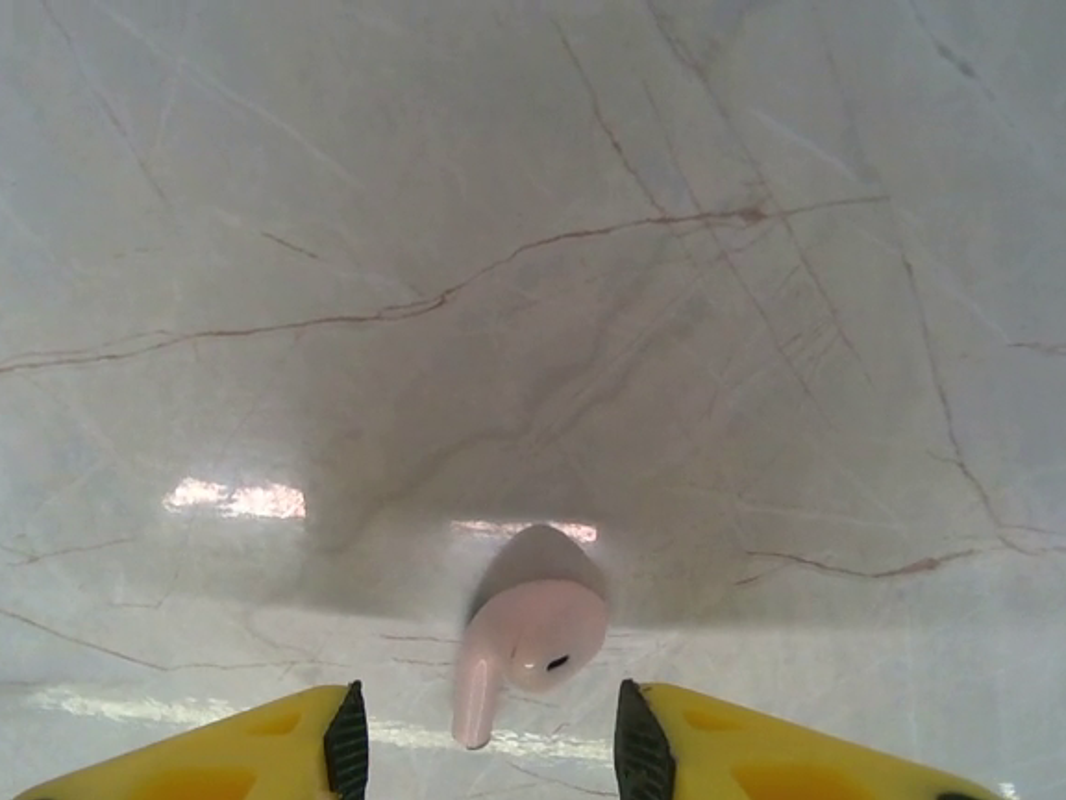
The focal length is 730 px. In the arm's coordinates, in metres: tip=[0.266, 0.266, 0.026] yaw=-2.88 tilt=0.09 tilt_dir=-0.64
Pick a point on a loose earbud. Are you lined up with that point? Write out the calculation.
Loose earbud: at (533, 621)
Going straight down, the gripper lands at: (493, 664)
Gap right in the picture ≈ 0.005 m
Gap up in the picture ≈ 0.007 m
Picture right, in the arm's axes = (cos(yaw), sin(yaw)) = (cos(-2.88), sin(-2.88)) = (-0.966, -0.259)
Picture up, in the arm's axes = (-sin(yaw), cos(yaw)) = (0.259, -0.966)
Move = gap right * picture right + gap up * picture up = 0.005 * (-0.966, -0.259) + 0.007 * (0.259, -0.966) = (-0.003, -0.008) m
Target = tip + move = (0.266, 0.266) + (-0.003, -0.008) = (0.263, 0.258) m
Length of the move = sqrt((-0.003)^2 + (-0.008)^2) = 0.009 m
Lined up (within 0.02 m)? 0.009 < 0.02, so yes
